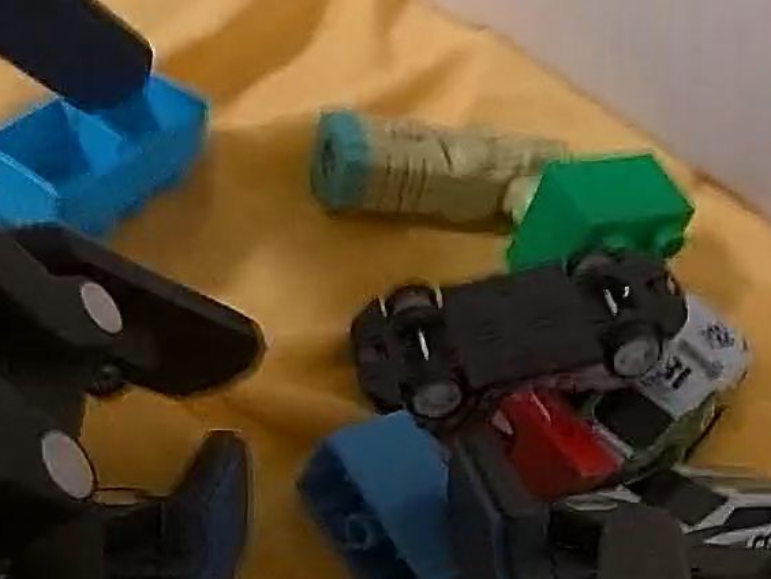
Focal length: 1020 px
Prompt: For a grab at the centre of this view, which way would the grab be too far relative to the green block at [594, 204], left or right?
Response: Left

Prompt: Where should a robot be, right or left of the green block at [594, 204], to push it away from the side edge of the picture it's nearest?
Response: Right

